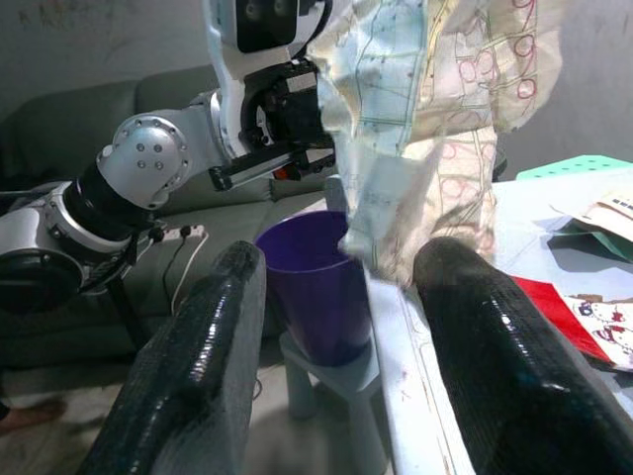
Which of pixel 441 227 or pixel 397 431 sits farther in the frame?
pixel 397 431

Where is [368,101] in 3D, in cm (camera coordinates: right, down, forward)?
(1.4, -3.6, 10.7)

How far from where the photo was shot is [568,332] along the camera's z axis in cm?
31.0

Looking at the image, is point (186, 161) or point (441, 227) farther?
point (186, 161)

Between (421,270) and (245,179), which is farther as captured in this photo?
(245,179)

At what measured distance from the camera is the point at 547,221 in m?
0.490

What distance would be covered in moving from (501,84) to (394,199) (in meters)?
0.055

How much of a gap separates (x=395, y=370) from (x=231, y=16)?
272 mm

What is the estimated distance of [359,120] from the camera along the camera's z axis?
0.108 metres

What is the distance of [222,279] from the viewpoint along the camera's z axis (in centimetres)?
7.7

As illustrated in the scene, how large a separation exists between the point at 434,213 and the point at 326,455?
1.034 metres

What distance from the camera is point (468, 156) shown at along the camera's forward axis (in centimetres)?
12.4

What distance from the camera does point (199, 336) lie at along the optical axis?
63 mm

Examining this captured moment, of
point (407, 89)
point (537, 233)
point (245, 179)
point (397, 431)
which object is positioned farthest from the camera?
point (537, 233)

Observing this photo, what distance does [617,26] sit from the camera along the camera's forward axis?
1051 millimetres

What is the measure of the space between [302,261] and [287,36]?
0.792 m

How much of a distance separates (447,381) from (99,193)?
0.279 meters

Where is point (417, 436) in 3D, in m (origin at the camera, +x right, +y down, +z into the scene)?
(0.068, 0.136, 0.269)

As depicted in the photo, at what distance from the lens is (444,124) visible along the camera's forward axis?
4.56 inches

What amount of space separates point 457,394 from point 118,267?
1.061 feet

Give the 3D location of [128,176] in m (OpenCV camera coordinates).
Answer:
(-0.131, -0.040, 0.277)

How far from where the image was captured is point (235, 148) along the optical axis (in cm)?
22.9

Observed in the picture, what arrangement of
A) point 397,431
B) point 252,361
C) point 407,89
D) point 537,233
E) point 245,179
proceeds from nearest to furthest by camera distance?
point 252,361, point 407,89, point 245,179, point 397,431, point 537,233
